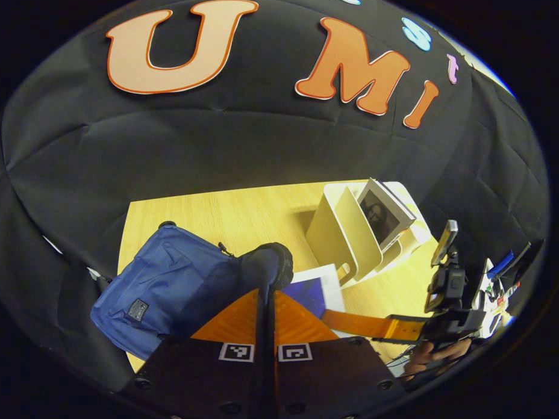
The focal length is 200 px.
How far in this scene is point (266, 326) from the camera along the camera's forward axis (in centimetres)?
8.8

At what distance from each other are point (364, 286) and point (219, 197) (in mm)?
557

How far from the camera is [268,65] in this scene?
31.1 cm

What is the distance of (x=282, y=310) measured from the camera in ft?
0.343

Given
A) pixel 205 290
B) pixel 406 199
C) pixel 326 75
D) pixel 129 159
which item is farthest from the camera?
pixel 406 199

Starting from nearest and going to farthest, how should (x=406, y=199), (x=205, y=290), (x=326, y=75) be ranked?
(x=205, y=290)
(x=326, y=75)
(x=406, y=199)

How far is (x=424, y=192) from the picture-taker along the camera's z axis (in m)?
1.244

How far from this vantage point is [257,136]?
49.1 cm

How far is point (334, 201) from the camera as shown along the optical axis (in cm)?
52.6

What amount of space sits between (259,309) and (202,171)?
531mm

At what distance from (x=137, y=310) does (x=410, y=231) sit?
705mm

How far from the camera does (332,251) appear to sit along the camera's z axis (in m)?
0.454

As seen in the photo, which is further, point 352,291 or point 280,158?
point 280,158

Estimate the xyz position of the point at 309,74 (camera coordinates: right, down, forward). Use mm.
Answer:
(81, -361, 349)

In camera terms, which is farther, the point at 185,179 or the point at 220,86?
the point at 185,179

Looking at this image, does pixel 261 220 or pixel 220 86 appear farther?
pixel 261 220

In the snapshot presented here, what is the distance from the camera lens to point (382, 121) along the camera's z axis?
56.1 centimetres

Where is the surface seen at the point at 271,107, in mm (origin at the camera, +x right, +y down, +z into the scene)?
(-12, -287, 416)

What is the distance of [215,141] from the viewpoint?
0.464 m

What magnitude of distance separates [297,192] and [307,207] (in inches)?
3.15

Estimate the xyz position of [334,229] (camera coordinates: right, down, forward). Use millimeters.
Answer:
(129, 52, 441)

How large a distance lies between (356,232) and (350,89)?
44.2 centimetres

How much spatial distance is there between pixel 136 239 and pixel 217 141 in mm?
397
